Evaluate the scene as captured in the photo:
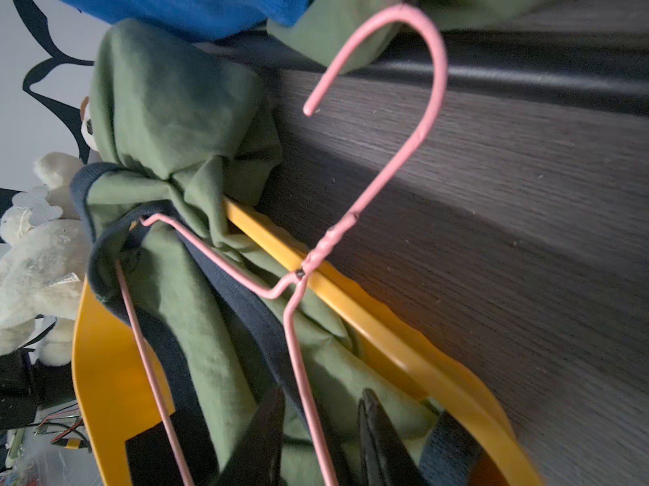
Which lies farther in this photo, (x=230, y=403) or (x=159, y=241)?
(x=159, y=241)

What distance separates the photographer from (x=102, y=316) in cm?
29.3

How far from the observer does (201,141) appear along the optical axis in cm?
16.5

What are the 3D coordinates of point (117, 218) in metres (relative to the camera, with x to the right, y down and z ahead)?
(-0.141, -0.016, 0.188)

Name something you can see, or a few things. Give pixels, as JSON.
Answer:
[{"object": "pink hanger wire", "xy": [294, 352]}]

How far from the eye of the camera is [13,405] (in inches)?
12.33

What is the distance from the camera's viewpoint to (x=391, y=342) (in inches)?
3.74

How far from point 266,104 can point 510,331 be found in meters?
0.21

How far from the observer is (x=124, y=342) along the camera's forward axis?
0.31 m

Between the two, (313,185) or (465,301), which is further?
(313,185)

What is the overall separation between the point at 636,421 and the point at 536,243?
2.88 inches

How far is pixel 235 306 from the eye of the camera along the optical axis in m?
0.16

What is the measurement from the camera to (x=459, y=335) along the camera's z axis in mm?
142

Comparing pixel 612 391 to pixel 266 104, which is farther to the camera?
pixel 266 104

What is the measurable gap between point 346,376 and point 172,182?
0.481 feet

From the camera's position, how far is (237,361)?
0.16 m

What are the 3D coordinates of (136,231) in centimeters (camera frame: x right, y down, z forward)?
(-13.9, -0.8, 20.4)

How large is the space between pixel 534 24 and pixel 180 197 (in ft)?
0.66
